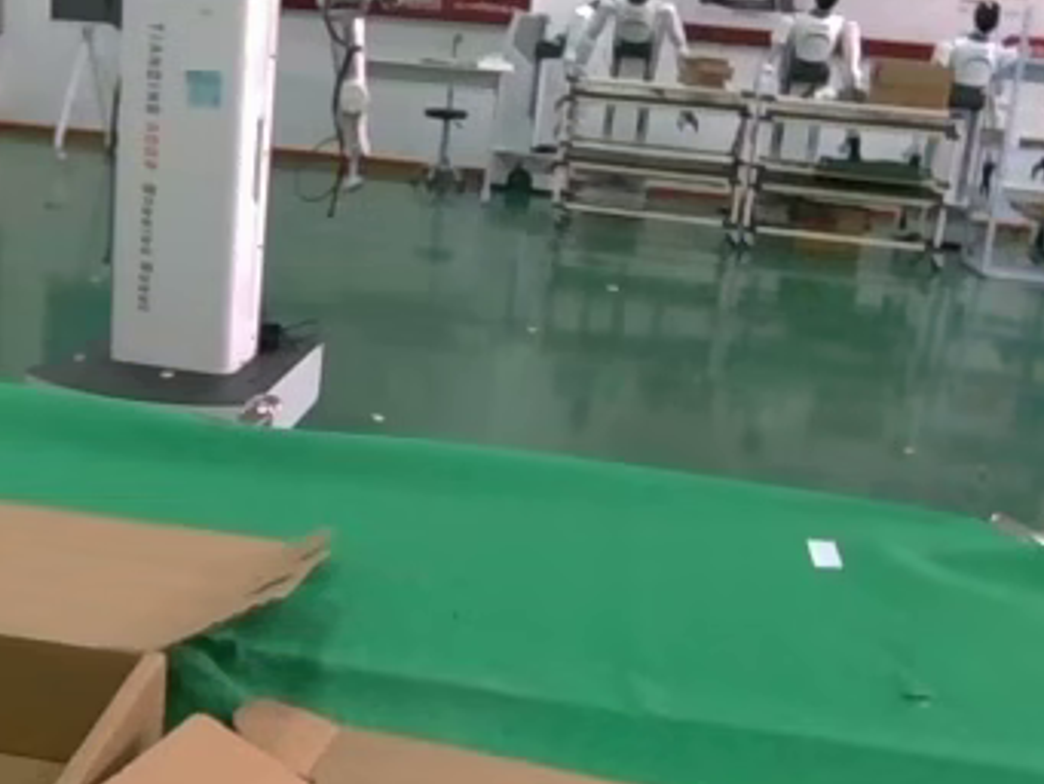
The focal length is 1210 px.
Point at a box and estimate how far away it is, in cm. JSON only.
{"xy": [907, 87], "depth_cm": 561.3}
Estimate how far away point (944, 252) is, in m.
5.734
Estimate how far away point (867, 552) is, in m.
0.691
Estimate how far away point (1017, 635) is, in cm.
60.6
